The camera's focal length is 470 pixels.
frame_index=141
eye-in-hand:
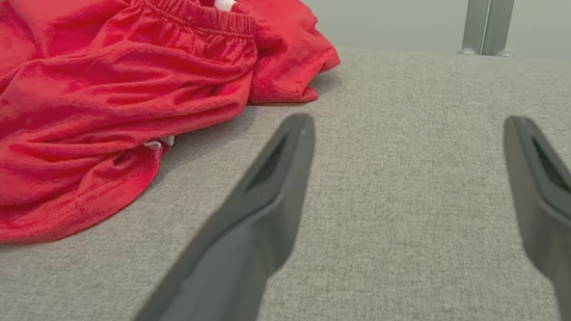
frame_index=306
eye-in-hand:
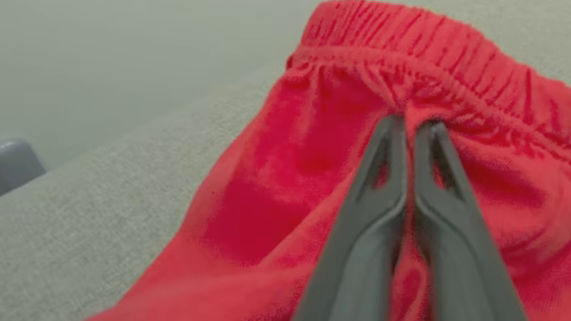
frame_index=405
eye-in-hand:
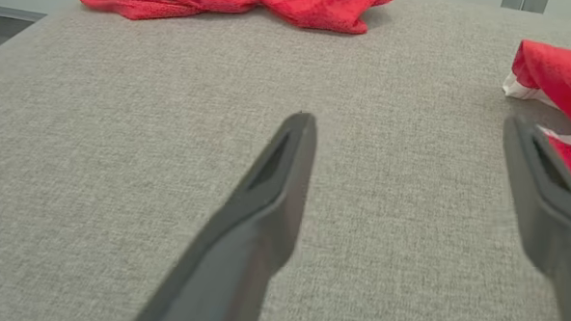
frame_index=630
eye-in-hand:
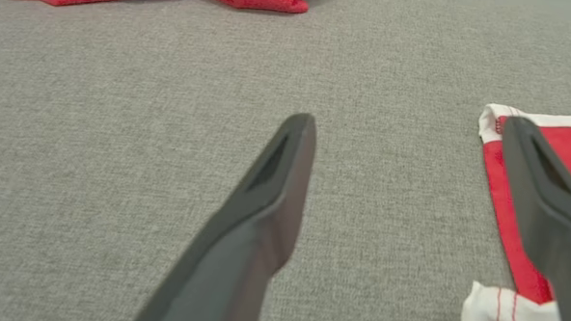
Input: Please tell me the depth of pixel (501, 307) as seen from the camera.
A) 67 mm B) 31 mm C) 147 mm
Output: C) 147 mm
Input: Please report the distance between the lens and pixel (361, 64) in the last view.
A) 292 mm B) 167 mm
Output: A) 292 mm
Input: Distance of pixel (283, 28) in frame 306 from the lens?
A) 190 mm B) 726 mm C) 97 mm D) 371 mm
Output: B) 726 mm
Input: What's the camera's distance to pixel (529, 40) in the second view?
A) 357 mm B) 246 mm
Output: A) 357 mm
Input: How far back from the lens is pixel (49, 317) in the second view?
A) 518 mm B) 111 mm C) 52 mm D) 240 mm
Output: D) 240 mm
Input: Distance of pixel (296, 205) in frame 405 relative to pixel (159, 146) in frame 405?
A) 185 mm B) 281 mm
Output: A) 185 mm
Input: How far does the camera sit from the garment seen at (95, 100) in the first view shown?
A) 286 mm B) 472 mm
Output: A) 286 mm
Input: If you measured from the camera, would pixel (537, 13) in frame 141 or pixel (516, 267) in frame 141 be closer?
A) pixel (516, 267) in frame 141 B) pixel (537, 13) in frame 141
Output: A) pixel (516, 267) in frame 141
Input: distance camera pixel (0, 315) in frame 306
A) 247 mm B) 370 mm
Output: A) 247 mm
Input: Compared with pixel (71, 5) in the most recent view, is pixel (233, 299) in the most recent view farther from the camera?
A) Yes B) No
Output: B) No
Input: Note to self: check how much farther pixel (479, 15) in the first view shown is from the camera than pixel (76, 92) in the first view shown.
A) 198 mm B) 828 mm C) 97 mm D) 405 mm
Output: D) 405 mm
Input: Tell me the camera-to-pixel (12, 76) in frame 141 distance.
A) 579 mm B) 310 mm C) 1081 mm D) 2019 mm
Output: B) 310 mm
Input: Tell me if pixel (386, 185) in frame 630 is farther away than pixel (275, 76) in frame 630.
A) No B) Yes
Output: A) No
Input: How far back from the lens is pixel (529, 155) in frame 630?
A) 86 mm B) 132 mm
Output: A) 86 mm
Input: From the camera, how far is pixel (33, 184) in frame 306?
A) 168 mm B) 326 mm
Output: B) 326 mm
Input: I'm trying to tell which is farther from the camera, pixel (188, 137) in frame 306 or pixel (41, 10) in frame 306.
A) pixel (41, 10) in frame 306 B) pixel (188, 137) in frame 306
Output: A) pixel (41, 10) in frame 306
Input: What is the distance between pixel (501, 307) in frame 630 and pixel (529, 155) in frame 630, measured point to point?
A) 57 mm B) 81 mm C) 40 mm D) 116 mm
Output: B) 81 mm
